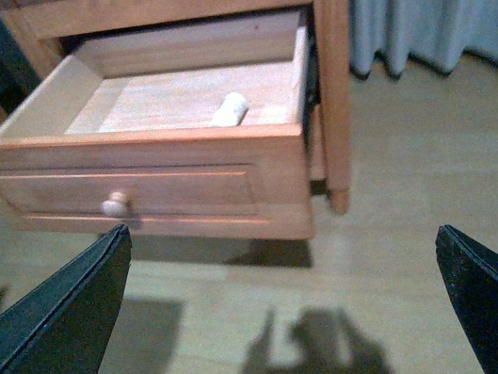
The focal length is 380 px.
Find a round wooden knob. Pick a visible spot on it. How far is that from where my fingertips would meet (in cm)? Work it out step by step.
Where the fingertips would meet: at (280, 239), depth ≈ 10.0 cm
Round wooden knob: at (115, 207), depth ≈ 35.5 cm
Ahead = object depth − fingertip depth = 35.5 − 10.0 = 25.5 cm
Right of the fingertips ≈ -13.6 cm
Down from the fingertips ≈ 2.7 cm
Distance = √(ahead² + right² + down²) = √(25.5² + (-13.6)² + 2.7²) = 29.0 cm
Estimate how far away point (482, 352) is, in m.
0.08
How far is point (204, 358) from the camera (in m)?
0.58
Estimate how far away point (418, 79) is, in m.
0.98
